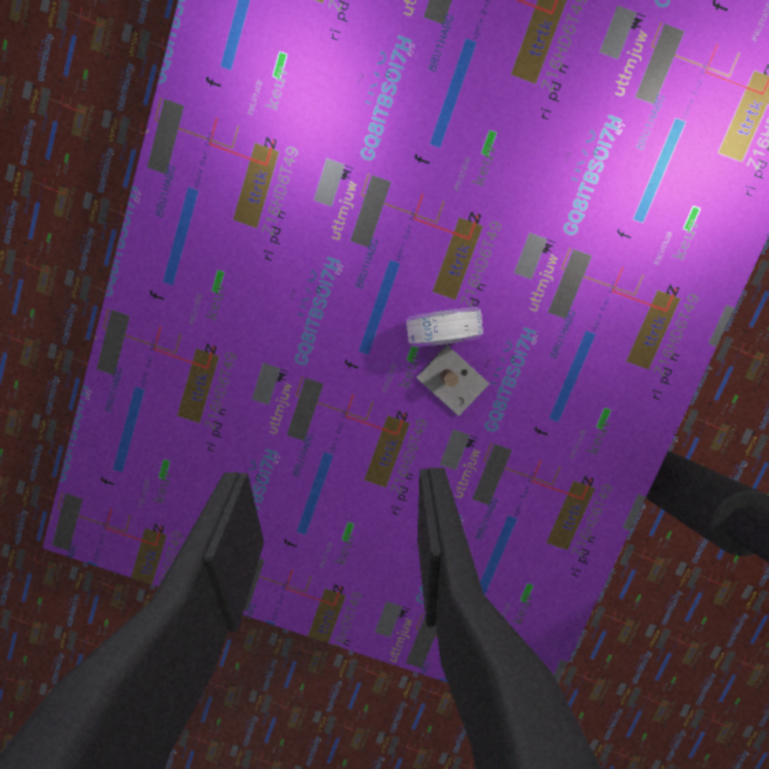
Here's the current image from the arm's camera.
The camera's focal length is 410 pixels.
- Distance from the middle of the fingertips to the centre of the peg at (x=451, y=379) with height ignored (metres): 0.08 m
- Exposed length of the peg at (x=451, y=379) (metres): 0.04 m
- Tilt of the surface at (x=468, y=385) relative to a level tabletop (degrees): 0°
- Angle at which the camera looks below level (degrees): 82°
